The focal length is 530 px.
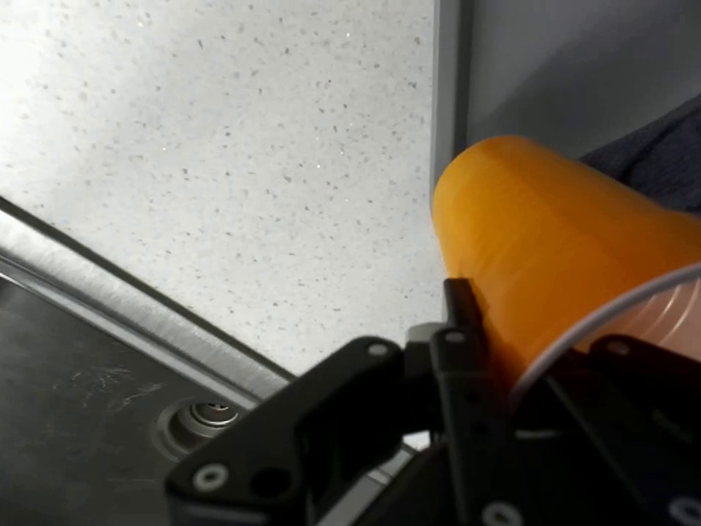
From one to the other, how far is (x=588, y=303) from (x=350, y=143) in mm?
188

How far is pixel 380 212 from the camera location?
0.973 ft

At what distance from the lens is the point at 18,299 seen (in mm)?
469

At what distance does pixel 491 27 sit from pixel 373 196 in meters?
0.102

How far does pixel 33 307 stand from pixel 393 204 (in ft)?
1.171

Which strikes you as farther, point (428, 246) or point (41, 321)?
point (41, 321)

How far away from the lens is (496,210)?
16.1cm

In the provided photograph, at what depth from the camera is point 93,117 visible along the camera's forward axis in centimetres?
26.3

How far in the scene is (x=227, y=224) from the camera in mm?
297

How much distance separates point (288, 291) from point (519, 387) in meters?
0.225

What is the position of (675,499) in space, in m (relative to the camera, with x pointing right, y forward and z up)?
(0.044, 0.071, -0.032)

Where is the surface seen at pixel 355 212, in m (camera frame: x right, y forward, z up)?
(0.003, 0.296, 0.028)

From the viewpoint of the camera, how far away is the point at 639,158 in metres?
0.270

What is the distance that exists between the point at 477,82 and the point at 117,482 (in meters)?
0.575

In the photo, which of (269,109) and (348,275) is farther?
(348,275)

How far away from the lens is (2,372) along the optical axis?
51.4 cm

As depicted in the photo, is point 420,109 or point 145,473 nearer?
point 420,109

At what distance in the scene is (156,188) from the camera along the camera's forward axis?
28.4 cm

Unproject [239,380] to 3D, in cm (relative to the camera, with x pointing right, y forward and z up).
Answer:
(-7.3, 35.7, -7.8)

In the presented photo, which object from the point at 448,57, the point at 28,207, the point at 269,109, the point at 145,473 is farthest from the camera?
the point at 145,473

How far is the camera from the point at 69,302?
1.056 feet

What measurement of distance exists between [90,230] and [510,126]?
0.758 feet

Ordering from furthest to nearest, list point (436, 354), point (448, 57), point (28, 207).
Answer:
point (28, 207) → point (448, 57) → point (436, 354)
